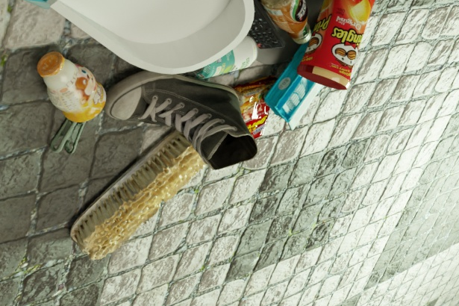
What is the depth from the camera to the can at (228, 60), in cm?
104.0
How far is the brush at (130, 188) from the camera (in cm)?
109.5
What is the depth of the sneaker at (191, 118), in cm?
99.4
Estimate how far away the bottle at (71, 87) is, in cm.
87.9
